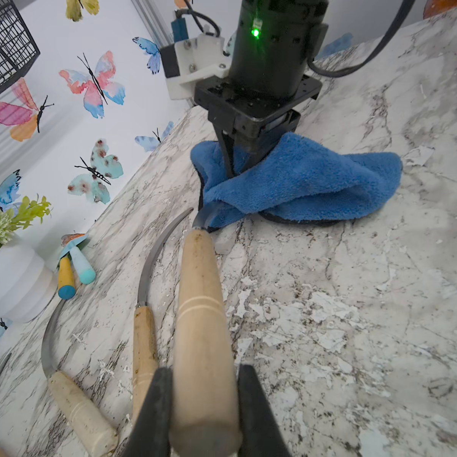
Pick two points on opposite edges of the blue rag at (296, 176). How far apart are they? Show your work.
True span ≈ 8.0 cm
Edges: (294, 133), (300, 222)
Span in the image = √((300 - 294)² + (222 - 133)²) = 89 px
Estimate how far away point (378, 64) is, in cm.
36.6
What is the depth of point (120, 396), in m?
0.248
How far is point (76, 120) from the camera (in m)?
0.574
